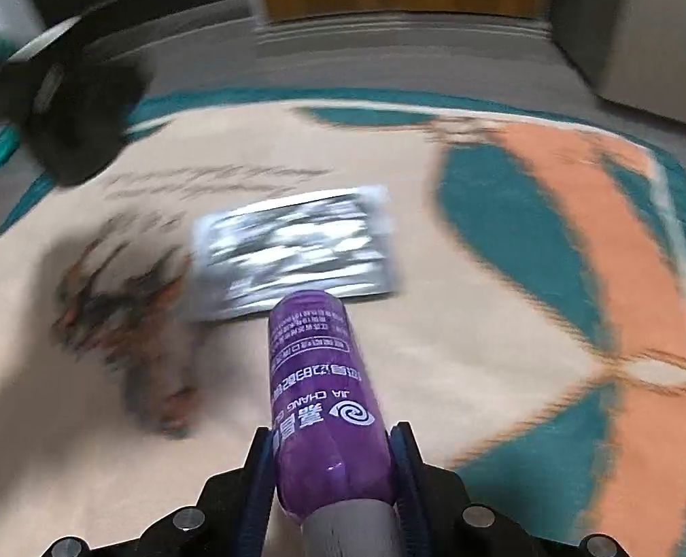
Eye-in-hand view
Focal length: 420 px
Which one is more in the foreground, the spot at (x=266, y=2) or the spot at (x=305, y=270)? Reply in plain English.
Answer: The spot at (x=305, y=270), by the look of it.
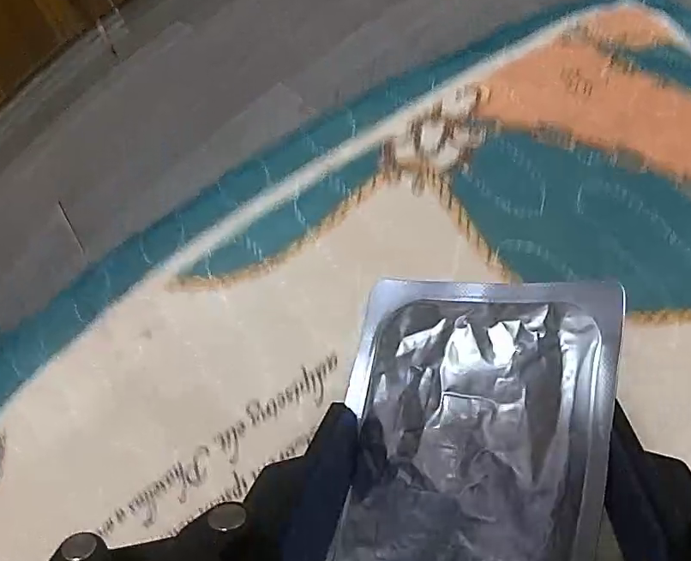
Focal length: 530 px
Which one is more in the foreground, the spot at (x=628, y=176) or the spot at (x=370, y=153)? Reply in plain English.
Answer: The spot at (x=628, y=176), by the look of it.
